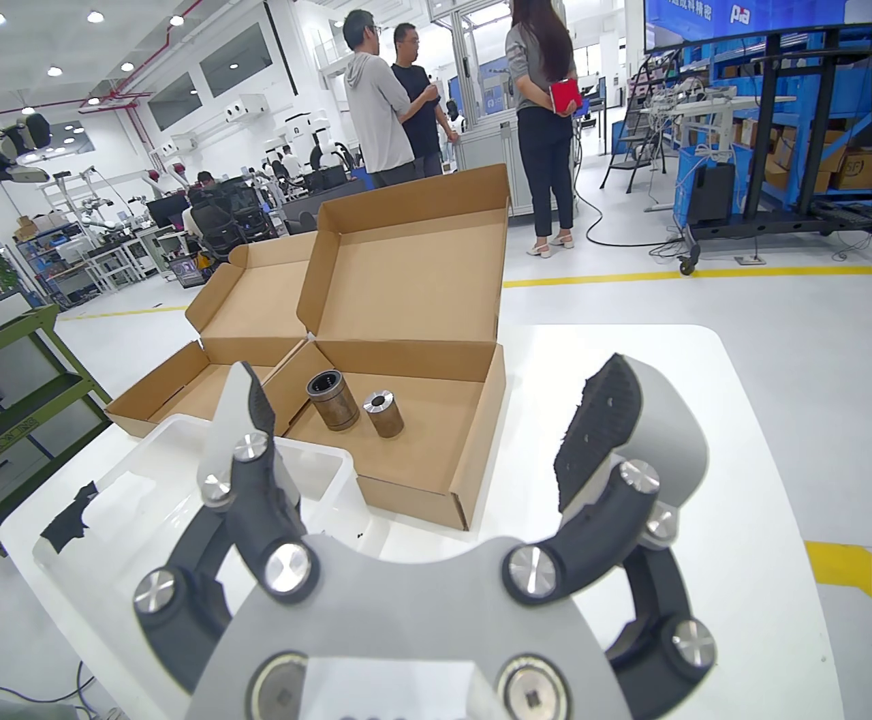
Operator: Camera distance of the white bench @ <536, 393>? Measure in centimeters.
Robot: 42.3 cm
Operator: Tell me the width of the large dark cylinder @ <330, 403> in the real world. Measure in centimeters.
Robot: 4.8 cm
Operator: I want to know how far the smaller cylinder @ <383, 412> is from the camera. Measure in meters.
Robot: 0.392 m
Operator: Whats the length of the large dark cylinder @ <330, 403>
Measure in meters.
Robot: 0.084 m
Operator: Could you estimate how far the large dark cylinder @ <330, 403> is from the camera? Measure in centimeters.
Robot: 42.2 cm
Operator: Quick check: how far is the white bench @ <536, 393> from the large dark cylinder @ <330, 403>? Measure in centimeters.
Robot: 26.9 cm
